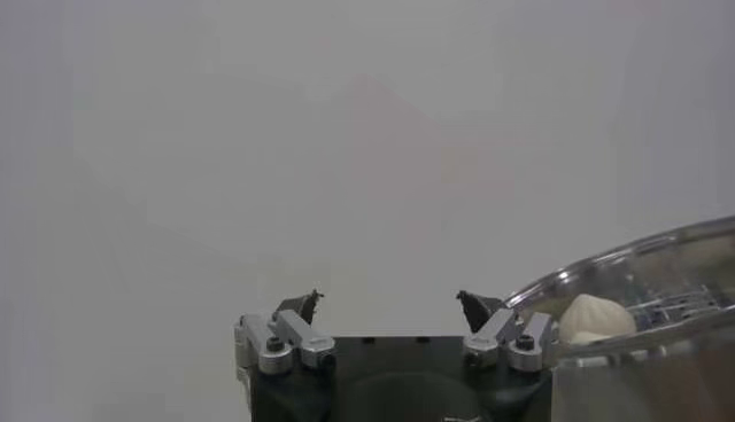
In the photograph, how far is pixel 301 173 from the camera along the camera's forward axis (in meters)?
0.650

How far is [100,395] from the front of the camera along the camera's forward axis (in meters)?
0.619

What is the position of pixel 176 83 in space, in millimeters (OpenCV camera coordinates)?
(-332, -223, 645)

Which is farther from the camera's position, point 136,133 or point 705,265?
point 136,133

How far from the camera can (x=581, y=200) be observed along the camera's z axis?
0.664m

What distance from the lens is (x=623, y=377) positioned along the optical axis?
9.15 inches

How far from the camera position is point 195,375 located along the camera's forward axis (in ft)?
2.054

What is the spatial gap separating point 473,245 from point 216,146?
18.63 inches

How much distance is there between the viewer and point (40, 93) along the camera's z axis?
0.629m

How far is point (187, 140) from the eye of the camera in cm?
64.1

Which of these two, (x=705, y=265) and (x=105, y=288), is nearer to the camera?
(x=705, y=265)

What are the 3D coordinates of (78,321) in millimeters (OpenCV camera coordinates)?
(-483, 181, 620)

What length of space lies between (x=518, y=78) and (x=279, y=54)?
0.429m

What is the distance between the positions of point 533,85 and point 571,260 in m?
0.320

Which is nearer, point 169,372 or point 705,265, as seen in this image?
point 705,265

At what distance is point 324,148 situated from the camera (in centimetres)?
65.5

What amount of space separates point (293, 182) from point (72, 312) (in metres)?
0.423

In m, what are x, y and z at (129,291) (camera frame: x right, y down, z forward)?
(-0.402, 0.133, 0.627)

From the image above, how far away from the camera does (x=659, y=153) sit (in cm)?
67.6

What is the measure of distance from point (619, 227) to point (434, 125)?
37.3 centimetres

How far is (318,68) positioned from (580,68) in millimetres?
477
